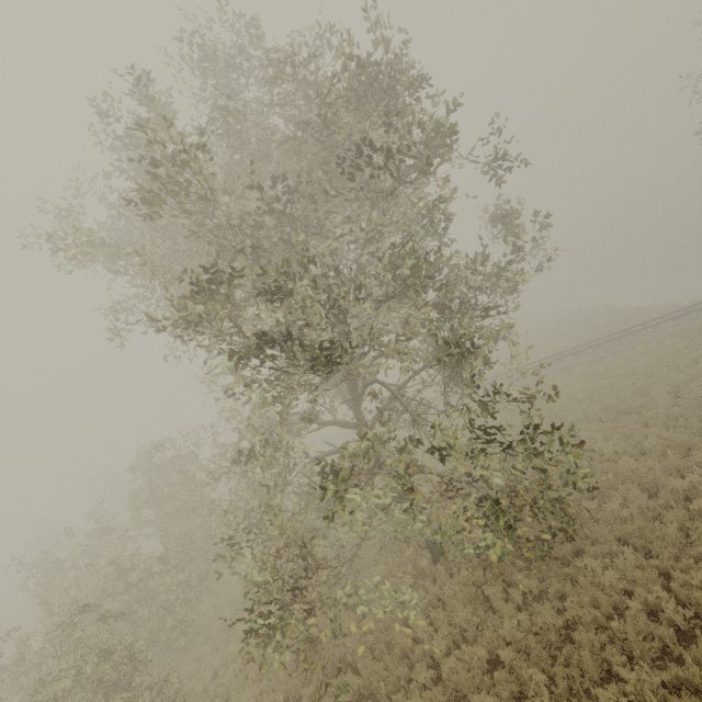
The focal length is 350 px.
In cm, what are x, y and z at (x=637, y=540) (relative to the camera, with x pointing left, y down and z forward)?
(-742, 490, 909)

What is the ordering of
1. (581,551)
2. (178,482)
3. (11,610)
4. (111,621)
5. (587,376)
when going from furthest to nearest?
(11,610), (587,376), (178,482), (111,621), (581,551)

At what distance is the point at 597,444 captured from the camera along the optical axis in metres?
13.6

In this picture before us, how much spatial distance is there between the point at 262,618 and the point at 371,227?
8277mm

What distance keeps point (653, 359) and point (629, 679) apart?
1885 centimetres

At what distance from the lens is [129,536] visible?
726 inches

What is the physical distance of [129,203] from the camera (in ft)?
19.6

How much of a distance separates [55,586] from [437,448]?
20.9 metres

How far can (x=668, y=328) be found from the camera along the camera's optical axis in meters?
22.9

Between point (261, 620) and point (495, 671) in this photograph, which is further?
point (495, 671)

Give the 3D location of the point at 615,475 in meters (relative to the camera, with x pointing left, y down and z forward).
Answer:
(-9.10, 4.28, 12.06)

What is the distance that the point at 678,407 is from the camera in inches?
562

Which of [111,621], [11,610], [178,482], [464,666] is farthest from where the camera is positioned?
[11,610]

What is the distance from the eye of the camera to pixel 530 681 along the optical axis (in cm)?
717

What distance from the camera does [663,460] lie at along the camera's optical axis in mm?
11953

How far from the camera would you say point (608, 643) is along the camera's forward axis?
285 inches

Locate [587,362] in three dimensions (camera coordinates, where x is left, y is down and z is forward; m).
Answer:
(-16.00, 0.78, 23.77)

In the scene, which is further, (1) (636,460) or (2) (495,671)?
(1) (636,460)

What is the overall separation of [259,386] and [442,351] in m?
4.27

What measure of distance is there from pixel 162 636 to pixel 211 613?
2.51m

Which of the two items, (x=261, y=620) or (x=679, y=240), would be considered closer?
(x=261, y=620)

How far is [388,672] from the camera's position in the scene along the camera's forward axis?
9.00m
